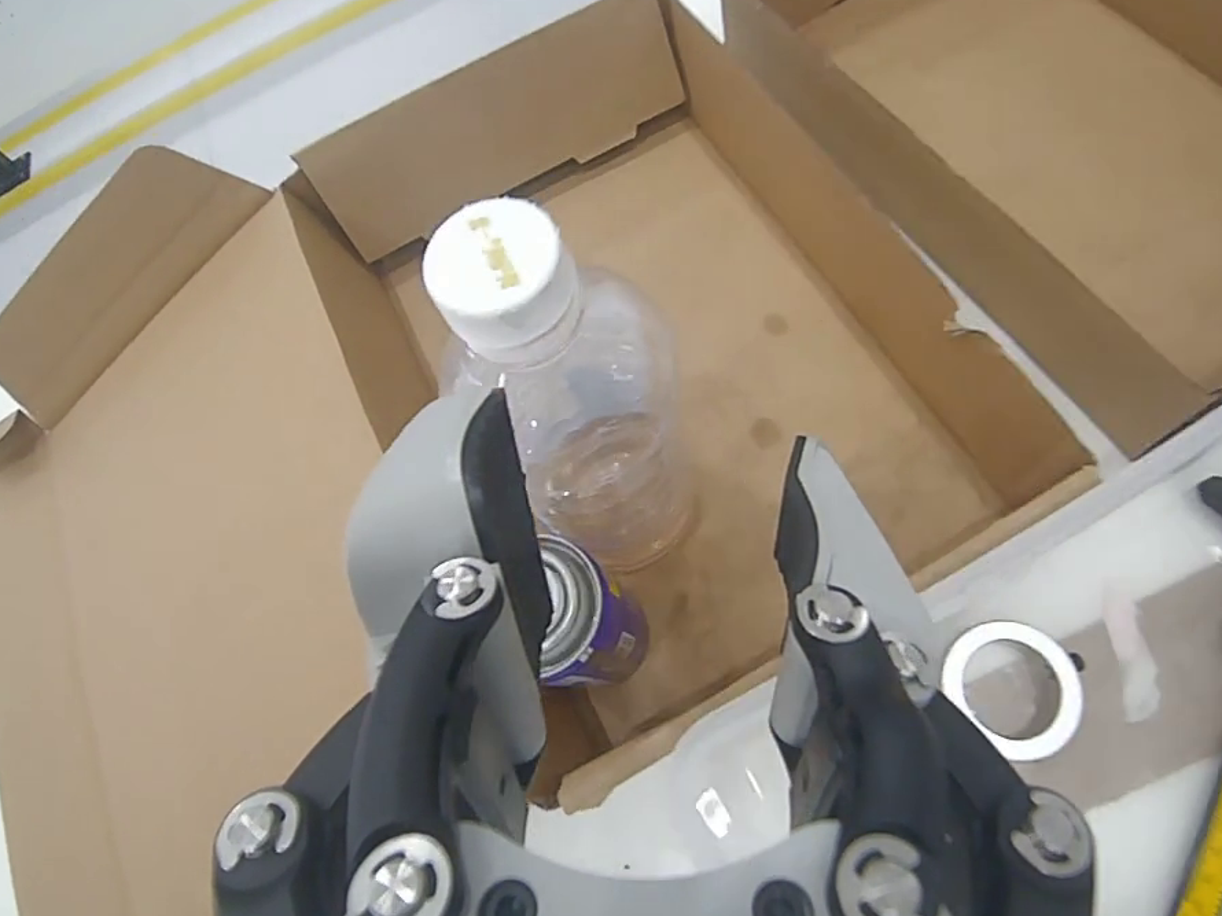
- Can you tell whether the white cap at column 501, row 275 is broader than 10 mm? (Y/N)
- Y
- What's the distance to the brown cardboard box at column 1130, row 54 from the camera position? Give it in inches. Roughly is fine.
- Somewhere near 14 in.
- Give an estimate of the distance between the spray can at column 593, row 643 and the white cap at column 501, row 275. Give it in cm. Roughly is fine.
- Somewhere around 11 cm.
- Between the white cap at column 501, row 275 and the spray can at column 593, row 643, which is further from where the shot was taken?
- The spray can is farther.
